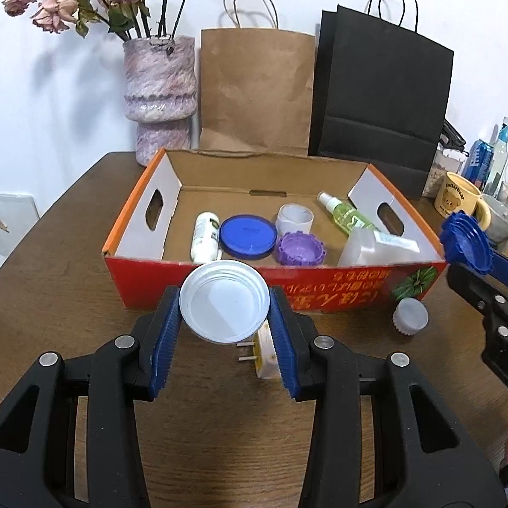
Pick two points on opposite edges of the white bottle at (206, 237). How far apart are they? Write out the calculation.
True size ≈ 2.8 cm
Edge pixels: (192, 239), (218, 236)
Apparent size = √((218 - 192)² + (239 - 236)²) = 26 px
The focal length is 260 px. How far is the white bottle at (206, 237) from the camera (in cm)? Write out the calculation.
Distance = focal length × true size / apparent size = 260 × 2.8 / 26 = 28.0 cm
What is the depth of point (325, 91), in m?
0.362
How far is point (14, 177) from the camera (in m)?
0.627
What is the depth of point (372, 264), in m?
0.208
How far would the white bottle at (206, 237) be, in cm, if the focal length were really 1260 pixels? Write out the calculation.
Distance = focal length × true size / apparent size = 1260 × 2.8 / 26 = 135.7 cm
